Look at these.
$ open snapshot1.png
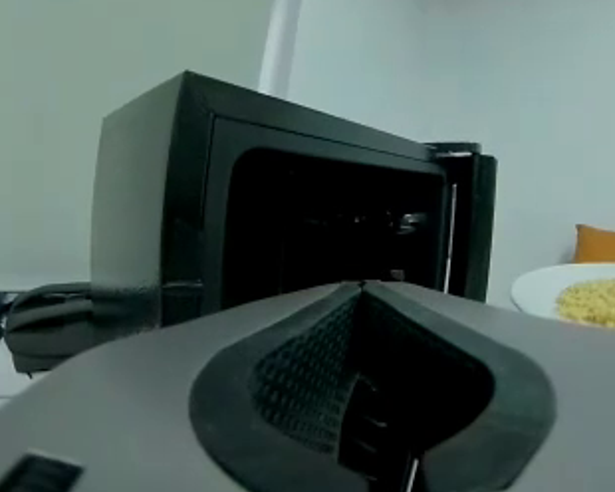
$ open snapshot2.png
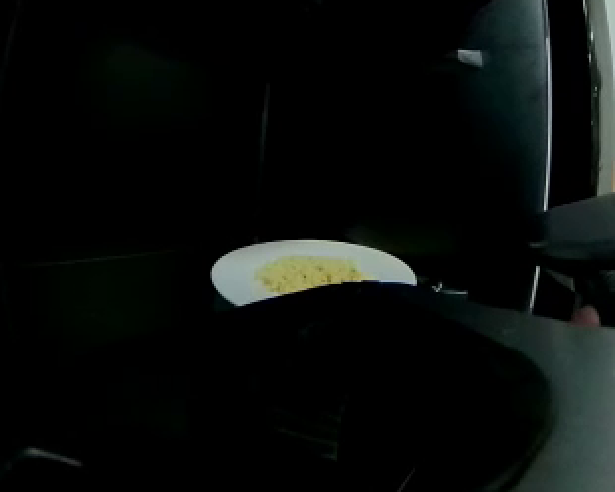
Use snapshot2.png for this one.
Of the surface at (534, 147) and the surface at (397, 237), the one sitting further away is the surface at (397, 237).
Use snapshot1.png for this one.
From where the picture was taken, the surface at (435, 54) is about 147.4 centimeters away.
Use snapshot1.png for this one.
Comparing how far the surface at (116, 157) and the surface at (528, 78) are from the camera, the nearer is the surface at (116, 157).
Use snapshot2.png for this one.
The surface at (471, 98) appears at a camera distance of 17.9 centimeters.
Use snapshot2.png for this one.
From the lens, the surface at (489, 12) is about 14.5 centimeters away.
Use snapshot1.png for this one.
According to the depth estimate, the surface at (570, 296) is 15.6 centimeters from the camera.
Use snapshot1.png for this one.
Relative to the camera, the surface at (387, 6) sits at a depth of 121.3 centimeters.
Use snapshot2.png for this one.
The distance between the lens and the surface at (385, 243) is 26.8 centimeters.
